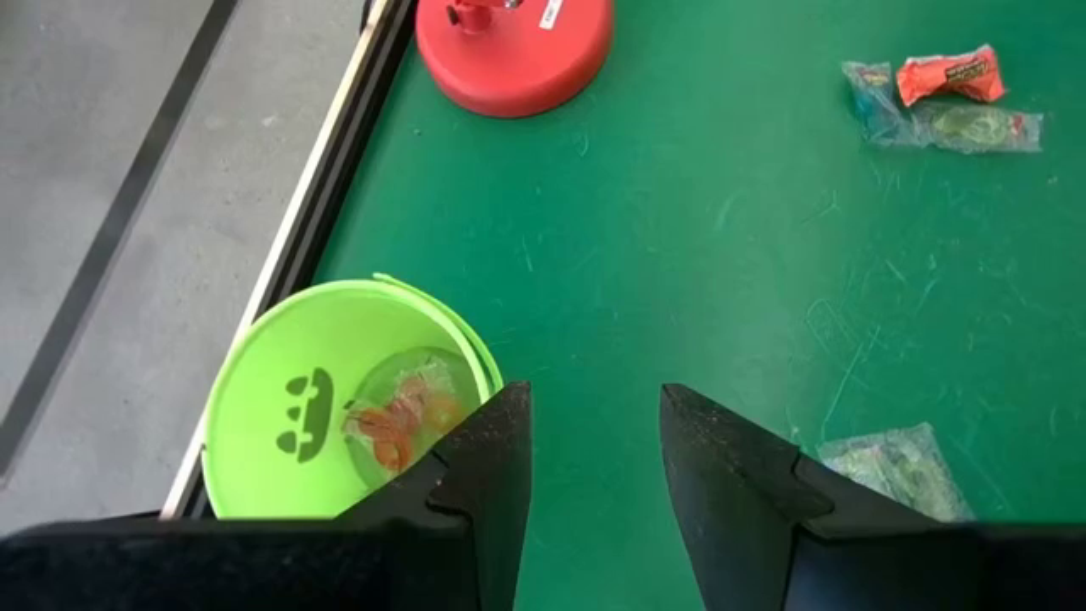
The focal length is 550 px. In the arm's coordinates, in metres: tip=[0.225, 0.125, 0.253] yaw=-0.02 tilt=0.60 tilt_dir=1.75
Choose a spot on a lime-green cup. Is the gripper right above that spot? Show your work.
Lime-green cup: pixel (280, 474)
Spot straight below the gripper: (620, 433)
Offset right in the picture: about -0.191 m
Offset up in the picture: about -0.024 m
Picture right, in the arm's axes = (cos(yaw), sin(yaw)) = (cos(-0.02), sin(-0.02)) = (1.000, -0.020)
Picture up, in the arm's axes = (-sin(yaw), cos(yaw)) = (0.020, 1.000)
Move = offset right * picture right + offset up * picture up = -0.191 * (1.000, -0.020) + (-0.024) * (0.020, 1.000) = (-0.191, -0.020) m
New position = tip + move = (0.225, 0.125) + (-0.191, -0.020) = (0.034, 0.105) m
Length of the move = sqrt((-0.191)^2 + (-0.020)^2) = 0.192 m
Lined up (within 0.02 m)? 0.192 >= 0.02, so no
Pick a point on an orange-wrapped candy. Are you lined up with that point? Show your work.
Orange-wrapped candy: pixel (962, 75)
Spot straight below the gripper: (620, 433)
Offset right in the picture: about 0.232 m
Offset up in the picture: about 0.225 m
Picture right, in the arm's axes = (cos(yaw), sin(yaw)) = (cos(-0.02), sin(-0.02)) = (1.000, -0.020)
Picture up, in the arm's axes = (-sin(yaw), cos(yaw)) = (0.020, 1.000)
Move = offset right * picture right + offset up * picture up = 0.232 * (1.000, -0.020) + 0.225 * (0.020, 1.000) = (0.237, 0.220) m
New position = tip + move = (0.225, 0.125) + (0.237, 0.220) = (0.462, 0.345) m
Length of the move = sqrt(0.237^2 + 0.220^2) = 0.323 m
Lined up (within 0.02 m)? 0.323 >= 0.02, so no
